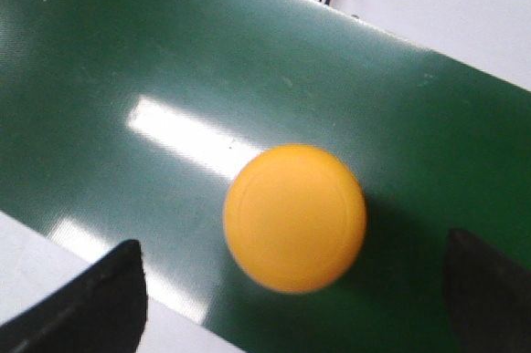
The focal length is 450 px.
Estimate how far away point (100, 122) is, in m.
0.207
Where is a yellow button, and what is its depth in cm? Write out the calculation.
Location: (295, 206)
Edges: (244, 270), (347, 167)
Span in pixels = sqrt((347 - 244)^2 + (270 - 167)^2) = 146 px
Actual span: about 4.1 cm
Depth = focal length * actual span / span in pixels = 450 * 4.1 / 146 = 12.6 cm
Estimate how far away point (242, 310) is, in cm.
19.1
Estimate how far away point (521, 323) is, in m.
0.081
